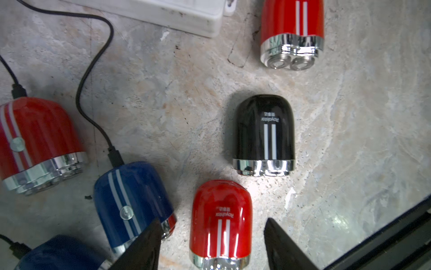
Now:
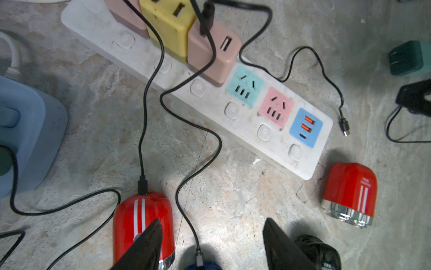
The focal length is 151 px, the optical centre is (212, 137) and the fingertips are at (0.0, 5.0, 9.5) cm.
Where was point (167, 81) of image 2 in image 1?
out of view
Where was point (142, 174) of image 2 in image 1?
[16, 82]
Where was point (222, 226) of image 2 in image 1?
[144, 123]
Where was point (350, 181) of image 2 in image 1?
[278, 0]
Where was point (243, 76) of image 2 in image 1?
out of view
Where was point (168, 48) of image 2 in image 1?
out of view
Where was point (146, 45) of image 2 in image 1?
out of view
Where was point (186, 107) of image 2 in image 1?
out of view
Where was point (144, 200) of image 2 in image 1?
[12, 105]
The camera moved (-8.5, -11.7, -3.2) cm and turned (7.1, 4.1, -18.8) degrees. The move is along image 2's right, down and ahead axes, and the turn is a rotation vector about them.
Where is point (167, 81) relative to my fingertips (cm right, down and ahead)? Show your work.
In image 1: out of view, so can't triangulate
Estimated depth ≈ 15.3 cm
Right of the camera ≈ -4.6 cm
Down from the camera ≈ -5.3 cm
From the fingertips = (right, down, depth) - fingertips = (-4.6, -5.3, 15.3) - (0.0, 5.0, 9.5) = (-4.6, -10.3, 5.8) cm
Between the fingers? no
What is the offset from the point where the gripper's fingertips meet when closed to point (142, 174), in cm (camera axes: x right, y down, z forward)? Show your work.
In image 1: (16, 82)
Lens distortion: small
Without the rotation = (16, 82) rotated by (-7.1, -4.1, 18.8) degrees = (26, 35)
Disparity in y = 35 - 174 = -139 px
Pixels from centre = 35 - 137 = -102 px
Depth = (focal length * move down - pixels from centre * move ahead) / disparity = (151 * (-11.7) - (-102) * (-3.2)) / (-139) = (-1766.7 - 326.4) / (-139) = -2093.1 / (-139) = 15.1 cm
Right of the camera ≈ -7.0 cm
Down from the camera ≈ 3.4 cm
From the fingertips = (right, down, depth) - fingertips = (-7.0, 3.4, 15.1) - (0.0, 5.0, 9.5) = (-7.0, -1.6, 5.6) cm
Between the fingers? no
